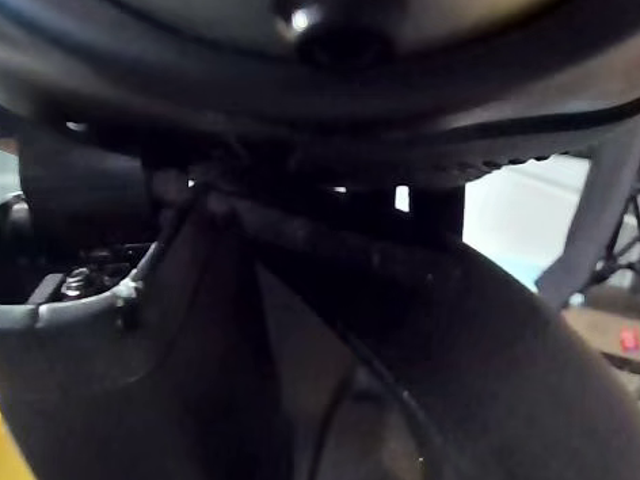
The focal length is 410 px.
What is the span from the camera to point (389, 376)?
0.072 m

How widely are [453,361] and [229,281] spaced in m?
0.041

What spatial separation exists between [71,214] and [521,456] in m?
0.083

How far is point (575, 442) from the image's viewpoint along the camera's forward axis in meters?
0.065

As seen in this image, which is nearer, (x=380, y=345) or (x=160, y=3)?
(x=160, y=3)

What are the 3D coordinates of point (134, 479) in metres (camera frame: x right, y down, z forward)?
(-0.027, 0.035, 0.058)

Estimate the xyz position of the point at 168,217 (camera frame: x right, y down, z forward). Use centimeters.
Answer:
(-2.4, -0.4, 6.5)

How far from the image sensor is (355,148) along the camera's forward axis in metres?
0.066

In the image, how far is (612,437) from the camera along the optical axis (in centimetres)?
6.7

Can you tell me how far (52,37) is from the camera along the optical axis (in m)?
0.054

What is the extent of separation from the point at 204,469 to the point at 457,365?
45 mm

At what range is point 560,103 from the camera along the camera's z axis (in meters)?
0.065

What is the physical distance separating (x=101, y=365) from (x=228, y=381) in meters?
0.019

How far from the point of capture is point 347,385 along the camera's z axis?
77mm

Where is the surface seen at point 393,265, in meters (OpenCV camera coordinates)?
(0.014, 0.005, 0.079)

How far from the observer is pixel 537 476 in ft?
0.209

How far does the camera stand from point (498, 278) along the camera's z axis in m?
0.077

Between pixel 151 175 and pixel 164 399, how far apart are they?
0.113 feet
